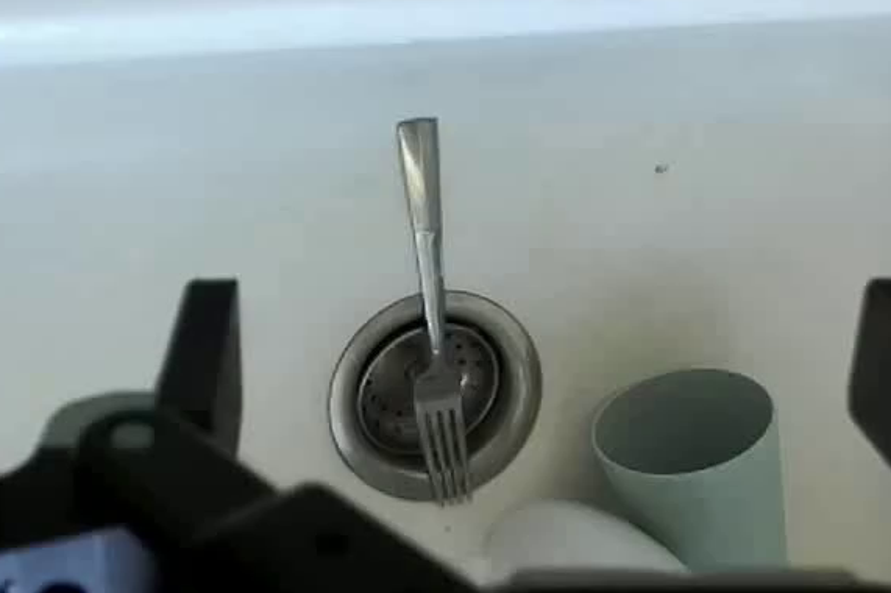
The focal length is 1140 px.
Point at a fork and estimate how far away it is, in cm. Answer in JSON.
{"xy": [428, 248], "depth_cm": 56.9}
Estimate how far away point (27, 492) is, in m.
0.115
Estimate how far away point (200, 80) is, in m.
0.512
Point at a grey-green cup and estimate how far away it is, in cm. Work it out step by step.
Location: (702, 497)
Edges: (605, 476), (781, 464)
Span in the image = √((781 − 605)² + (476 − 464)²) = 176 px
Real span ≈ 8.1 cm
Depth = focal length × real span / span in the image = 1140 × 8.1 / 176 = 52.5 cm
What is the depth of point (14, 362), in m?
0.520
